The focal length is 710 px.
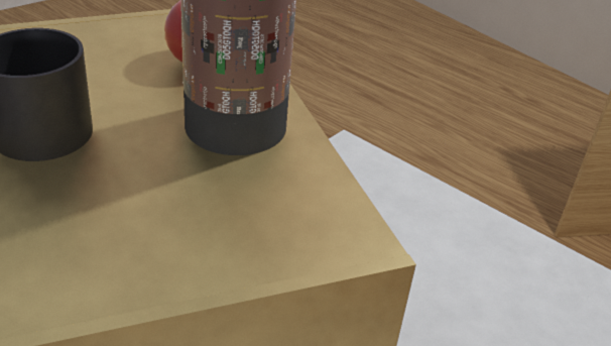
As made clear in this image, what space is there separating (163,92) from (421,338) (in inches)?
26.73

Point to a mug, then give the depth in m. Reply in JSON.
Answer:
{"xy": [26, 102], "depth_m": 0.515}

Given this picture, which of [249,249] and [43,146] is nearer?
[249,249]

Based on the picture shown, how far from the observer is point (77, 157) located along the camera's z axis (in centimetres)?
55.6

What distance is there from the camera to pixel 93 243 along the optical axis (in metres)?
0.480

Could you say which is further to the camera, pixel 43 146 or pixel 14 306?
pixel 43 146

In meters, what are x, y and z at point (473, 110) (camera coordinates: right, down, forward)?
(0.676, -0.253, 2.910)

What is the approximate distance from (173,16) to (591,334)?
2.916 feet

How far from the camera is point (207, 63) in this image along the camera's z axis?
0.529 metres

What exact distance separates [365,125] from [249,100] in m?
2.234

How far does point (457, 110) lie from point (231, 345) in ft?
8.345

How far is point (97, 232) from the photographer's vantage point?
0.489m

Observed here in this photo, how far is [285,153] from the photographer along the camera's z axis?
582mm

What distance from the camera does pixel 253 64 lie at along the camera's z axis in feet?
1.730

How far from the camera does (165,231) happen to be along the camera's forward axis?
49.6 centimetres

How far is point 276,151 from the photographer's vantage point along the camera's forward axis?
58.4 centimetres

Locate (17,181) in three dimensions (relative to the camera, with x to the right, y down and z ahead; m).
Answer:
(-0.219, 0.006, 0.527)
